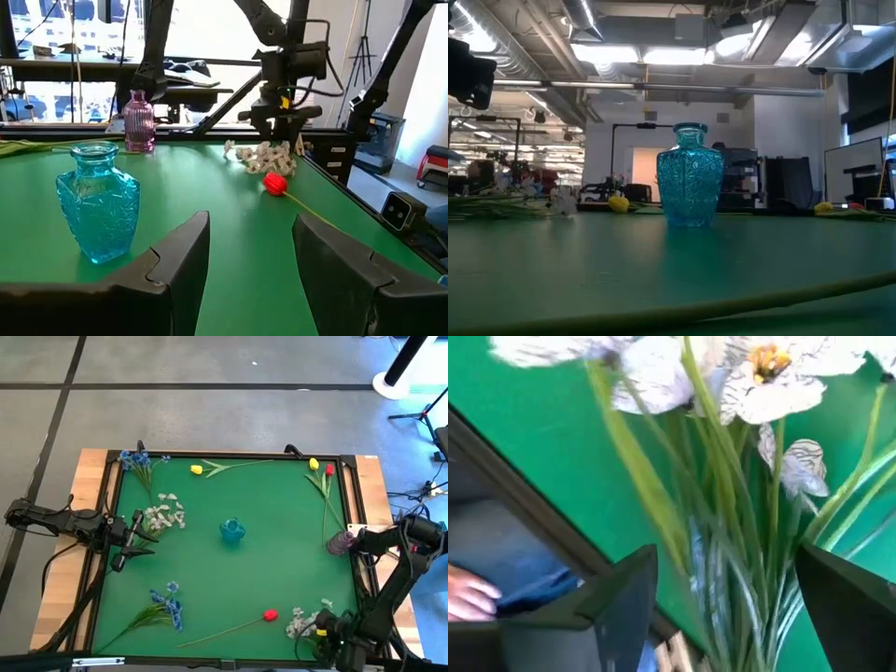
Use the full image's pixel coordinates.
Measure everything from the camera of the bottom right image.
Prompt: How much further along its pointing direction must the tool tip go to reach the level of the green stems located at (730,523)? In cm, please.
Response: Around 0.5 centimeters forward.

